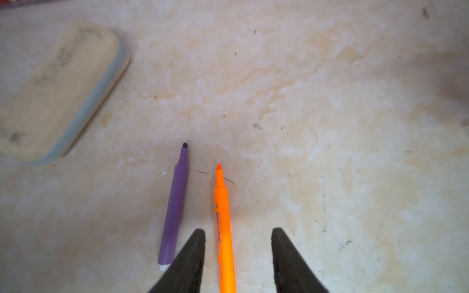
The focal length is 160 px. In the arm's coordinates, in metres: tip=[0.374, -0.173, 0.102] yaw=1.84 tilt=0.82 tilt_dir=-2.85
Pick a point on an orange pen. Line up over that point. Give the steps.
Orange pen: at (222, 206)
Going straight down, the gripper lands at: (239, 224)
Offset right in the image ≈ -0.017 m
Offset up in the image ≈ 0.016 m
Image right, in the arm's axes = (cos(yaw), sin(yaw)) = (cos(1.84), sin(1.84)) = (-0.266, 0.964)
Image up, in the arm's axes = (-sin(yaw), cos(yaw)) = (-0.964, -0.266)
Move = offset right × image right + offset up × image up = -0.017 × (-0.266, 0.964) + 0.016 × (-0.964, -0.266) = (-0.011, -0.021) m
Goal = tip + move = (0.374, -0.173) + (-0.011, -0.021) = (0.363, -0.194) m
Distance to move = √((-0.011)² + (-0.021)²) = 0.024 m
Lined up to begin with (within 0.02 m)? 0.024 ≥ 0.02, so no
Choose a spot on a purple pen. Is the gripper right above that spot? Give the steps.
Purple pen: at (181, 169)
Going straight down, the gripper lands at: (239, 224)
Offset right in the image ≈ -0.064 m
Offset up in the image ≈ 0.054 m
Image right, in the arm's axes = (cos(yaw), sin(yaw)) = (cos(1.84), sin(1.84)) = (-0.266, 0.964)
Image up, in the arm's axes = (-sin(yaw), cos(yaw)) = (-0.964, -0.266)
Move = offset right × image right + offset up × image up = -0.064 × (-0.266, 0.964) + 0.054 × (-0.964, -0.266) = (-0.035, -0.076) m
Goal = tip + move = (0.374, -0.173) + (-0.035, -0.076) = (0.339, -0.249) m
Distance to move = √((-0.035)² + (-0.076)²) = 0.084 m
Lined up (within 0.02 m)? 0.084 ≥ 0.02, so no
